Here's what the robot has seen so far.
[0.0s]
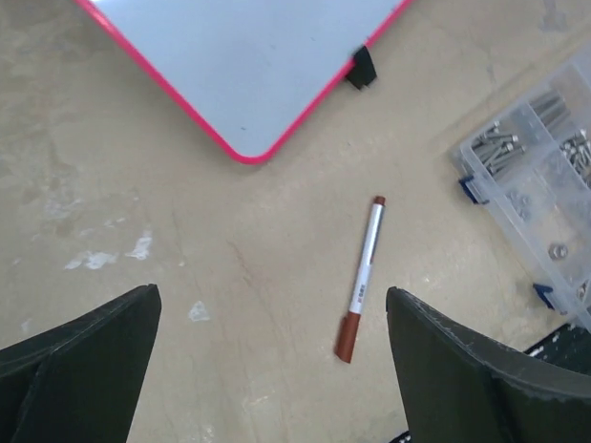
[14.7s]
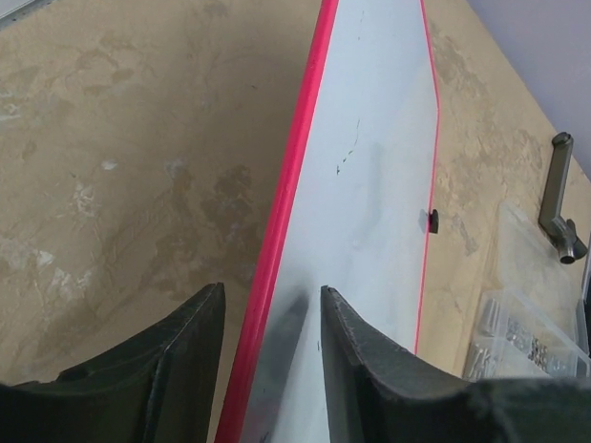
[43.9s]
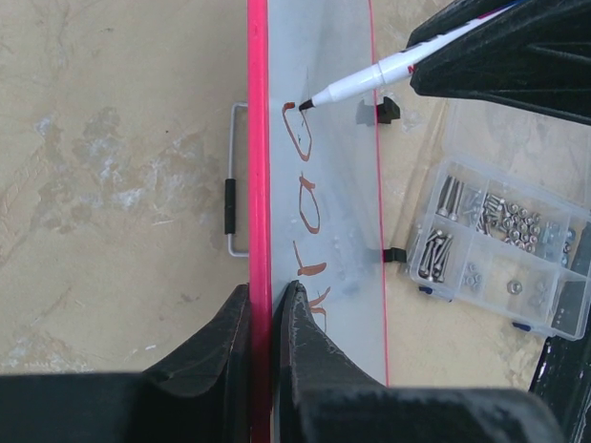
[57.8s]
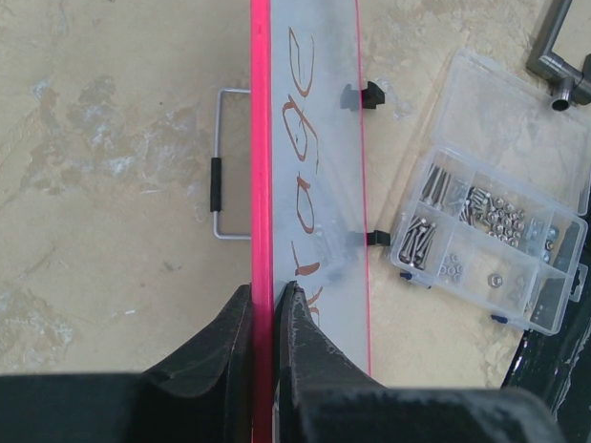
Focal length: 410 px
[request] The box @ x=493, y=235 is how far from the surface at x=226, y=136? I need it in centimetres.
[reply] approx. 30.7 cm
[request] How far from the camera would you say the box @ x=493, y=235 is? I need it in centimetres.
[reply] approx. 45.2 cm
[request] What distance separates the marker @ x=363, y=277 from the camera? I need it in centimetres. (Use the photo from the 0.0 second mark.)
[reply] approx. 34.6 cm
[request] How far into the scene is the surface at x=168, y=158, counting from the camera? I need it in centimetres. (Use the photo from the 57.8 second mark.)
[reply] approx. 40.0 cm
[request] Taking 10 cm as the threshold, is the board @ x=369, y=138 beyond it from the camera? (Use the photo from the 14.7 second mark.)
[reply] yes
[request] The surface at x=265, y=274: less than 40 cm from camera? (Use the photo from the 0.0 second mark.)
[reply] yes
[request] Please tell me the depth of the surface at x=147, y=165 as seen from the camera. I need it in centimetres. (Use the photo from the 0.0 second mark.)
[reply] approx. 33.4 cm
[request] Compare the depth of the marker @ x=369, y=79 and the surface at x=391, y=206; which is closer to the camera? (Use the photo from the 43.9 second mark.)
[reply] the marker @ x=369, y=79
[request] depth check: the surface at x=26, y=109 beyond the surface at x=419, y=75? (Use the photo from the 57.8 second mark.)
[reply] no
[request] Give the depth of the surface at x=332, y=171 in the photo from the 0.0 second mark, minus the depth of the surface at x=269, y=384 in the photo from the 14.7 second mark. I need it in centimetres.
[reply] 21.9 cm
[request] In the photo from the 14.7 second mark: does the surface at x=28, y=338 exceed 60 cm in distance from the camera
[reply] no
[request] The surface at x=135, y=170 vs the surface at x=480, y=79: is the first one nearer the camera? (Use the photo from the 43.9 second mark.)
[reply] no
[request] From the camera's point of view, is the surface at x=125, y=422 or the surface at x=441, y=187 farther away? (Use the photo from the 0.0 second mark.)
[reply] the surface at x=441, y=187
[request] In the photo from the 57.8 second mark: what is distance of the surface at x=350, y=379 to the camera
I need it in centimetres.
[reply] approx. 7.5 cm
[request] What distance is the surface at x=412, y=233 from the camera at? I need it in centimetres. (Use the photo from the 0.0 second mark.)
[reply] approx. 35.8 cm
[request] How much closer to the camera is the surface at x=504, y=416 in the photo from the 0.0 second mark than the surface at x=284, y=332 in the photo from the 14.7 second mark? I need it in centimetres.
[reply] 7.9 cm
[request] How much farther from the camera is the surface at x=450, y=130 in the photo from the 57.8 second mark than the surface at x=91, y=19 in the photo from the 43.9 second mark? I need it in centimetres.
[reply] 7.1 cm
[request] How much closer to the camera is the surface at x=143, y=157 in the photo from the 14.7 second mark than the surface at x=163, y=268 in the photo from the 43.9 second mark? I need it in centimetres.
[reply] 7.3 cm
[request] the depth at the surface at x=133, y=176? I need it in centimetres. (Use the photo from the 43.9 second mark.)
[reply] approx. 38.6 cm
